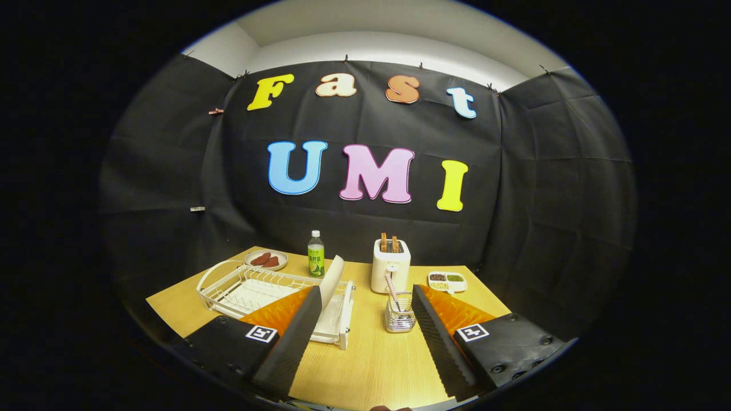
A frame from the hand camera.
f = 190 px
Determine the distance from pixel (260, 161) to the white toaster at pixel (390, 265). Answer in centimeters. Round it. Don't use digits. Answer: eighty-six centimetres
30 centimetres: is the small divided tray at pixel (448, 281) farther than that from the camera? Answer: yep
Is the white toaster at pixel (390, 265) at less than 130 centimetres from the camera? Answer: yep
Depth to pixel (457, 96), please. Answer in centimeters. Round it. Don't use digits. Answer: eighty-five centimetres
